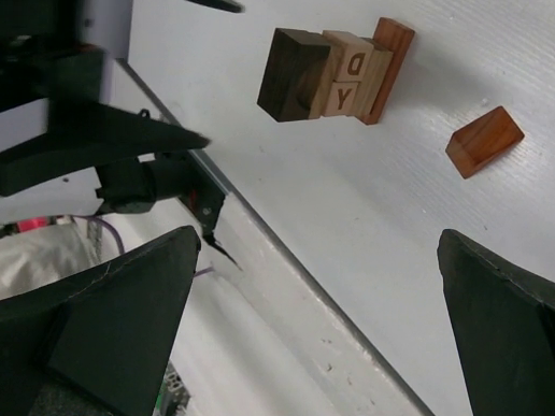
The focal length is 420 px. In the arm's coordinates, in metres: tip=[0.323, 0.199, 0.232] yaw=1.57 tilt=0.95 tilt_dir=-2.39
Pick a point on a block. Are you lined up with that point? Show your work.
Block: pixel (485, 141)
Spot straight below the gripper: (539, 158)
Error right in the image: about -0.033 m
Error up in the image: about 0.011 m
Image right, in the arm's axes = (cos(yaw), sin(yaw)) = (cos(1.57), sin(1.57)) = (0.001, 1.000)
Image up, in the arm's axes = (-sin(yaw), cos(yaw)) = (-1.000, 0.001)
Move = error right * image right + error up * image up = -0.033 * (0.001, 1.000) + 0.011 * (-1.000, 0.001) = (-0.011, -0.033) m
Goal = tip + move = (0.323, 0.199) + (-0.011, -0.033) = (0.312, 0.166) m
Length of the move = sqrt((-0.011)^2 + (-0.033)^2) = 0.035 m
Lined up (within 0.02 m)? 0.035 >= 0.02, so no
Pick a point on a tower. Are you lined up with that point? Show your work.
Tower: pixel (335, 68)
Spot straight below the gripper: (539, 158)
Error right in the image: about -0.123 m
Error up in the image: about 0.063 m
Image right, in the arm's axes = (cos(yaw), sin(yaw)) = (cos(1.57), sin(1.57)) = (0.001, 1.000)
Image up, in the arm's axes = (-sin(yaw), cos(yaw)) = (-1.000, 0.001)
Move = error right * image right + error up * image up = -0.123 * (0.001, 1.000) + 0.063 * (-1.000, 0.001) = (-0.063, -0.123) m
Goal = tip + move = (0.323, 0.199) + (-0.063, -0.123) = (0.260, 0.076) m
Length of the move = sqrt((-0.063)^2 + (-0.123)^2) = 0.138 m
Lined up (within 0.02 m)? 0.138 >= 0.02, so no
